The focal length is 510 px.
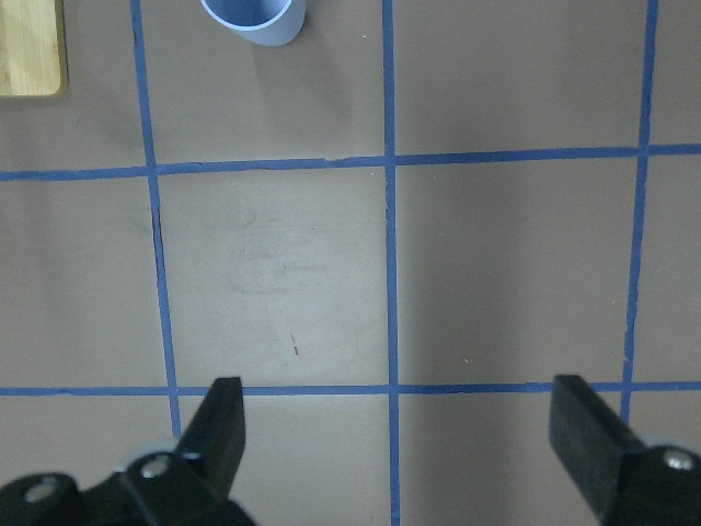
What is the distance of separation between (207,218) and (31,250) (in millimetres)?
194

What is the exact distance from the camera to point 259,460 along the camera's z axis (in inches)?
22.25

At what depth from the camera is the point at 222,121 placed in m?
0.500

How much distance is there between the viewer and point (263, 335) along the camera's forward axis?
1.766 ft

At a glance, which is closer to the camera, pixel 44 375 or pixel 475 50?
pixel 475 50

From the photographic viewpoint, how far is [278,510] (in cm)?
57.5

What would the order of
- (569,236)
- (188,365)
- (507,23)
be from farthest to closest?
(188,365), (569,236), (507,23)

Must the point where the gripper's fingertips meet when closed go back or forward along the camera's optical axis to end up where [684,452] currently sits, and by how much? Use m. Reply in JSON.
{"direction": "back", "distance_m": 0.060}

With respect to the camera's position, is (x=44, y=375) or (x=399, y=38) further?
(x=44, y=375)

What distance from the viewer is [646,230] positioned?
19.50 inches

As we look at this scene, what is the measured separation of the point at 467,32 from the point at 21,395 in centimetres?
60.3

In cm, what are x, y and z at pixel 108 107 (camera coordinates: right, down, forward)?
(-24.7, -15.1, 50.4)

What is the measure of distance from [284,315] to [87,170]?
0.247 meters

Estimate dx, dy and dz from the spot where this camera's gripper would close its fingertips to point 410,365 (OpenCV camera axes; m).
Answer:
(0.042, 0.070, 0.376)

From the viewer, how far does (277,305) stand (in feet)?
1.743

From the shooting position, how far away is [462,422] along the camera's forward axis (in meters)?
0.543

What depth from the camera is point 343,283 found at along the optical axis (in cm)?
52.3

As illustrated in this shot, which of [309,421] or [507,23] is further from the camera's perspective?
[309,421]

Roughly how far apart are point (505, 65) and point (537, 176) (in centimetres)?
10.8

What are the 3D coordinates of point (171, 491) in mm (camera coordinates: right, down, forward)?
(-34, 41, 92)

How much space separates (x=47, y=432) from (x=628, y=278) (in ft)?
2.109

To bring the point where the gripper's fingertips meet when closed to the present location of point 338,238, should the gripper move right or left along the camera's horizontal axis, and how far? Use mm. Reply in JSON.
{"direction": "left", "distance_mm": 32}

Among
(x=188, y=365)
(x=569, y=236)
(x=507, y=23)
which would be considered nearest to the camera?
(x=507, y=23)

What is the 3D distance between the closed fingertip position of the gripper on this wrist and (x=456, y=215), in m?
0.364

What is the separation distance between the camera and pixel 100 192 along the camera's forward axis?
1.706 ft

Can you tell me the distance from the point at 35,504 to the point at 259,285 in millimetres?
443

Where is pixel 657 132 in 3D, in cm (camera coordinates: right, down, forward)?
(27.9, -12.1, 47.8)
